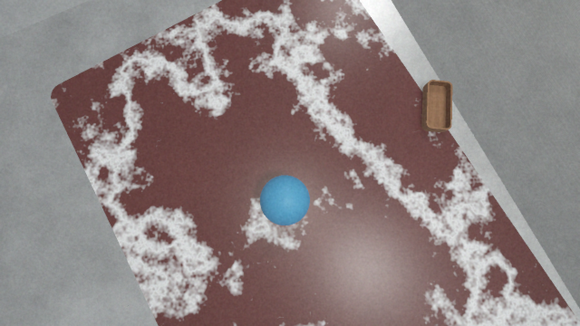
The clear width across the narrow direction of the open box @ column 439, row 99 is 0.027 meters.
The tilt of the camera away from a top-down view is 8°.
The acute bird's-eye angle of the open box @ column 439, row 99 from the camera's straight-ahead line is 7°.
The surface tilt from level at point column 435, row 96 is 0°.
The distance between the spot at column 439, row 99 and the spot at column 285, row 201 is 0.245 meters.
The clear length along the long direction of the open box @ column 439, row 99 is 0.060 meters.
